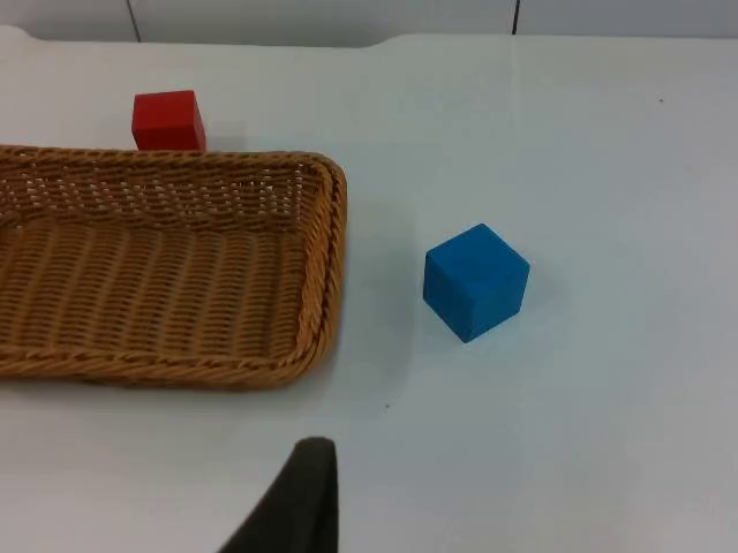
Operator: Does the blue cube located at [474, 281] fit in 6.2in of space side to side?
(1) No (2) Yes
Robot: (2) Yes
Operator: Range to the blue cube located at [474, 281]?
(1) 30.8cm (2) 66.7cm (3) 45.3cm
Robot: (3) 45.3cm
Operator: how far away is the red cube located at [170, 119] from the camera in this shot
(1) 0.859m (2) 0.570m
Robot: (2) 0.570m
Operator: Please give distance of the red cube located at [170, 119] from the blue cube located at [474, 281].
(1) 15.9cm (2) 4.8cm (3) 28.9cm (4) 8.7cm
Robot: (3) 28.9cm
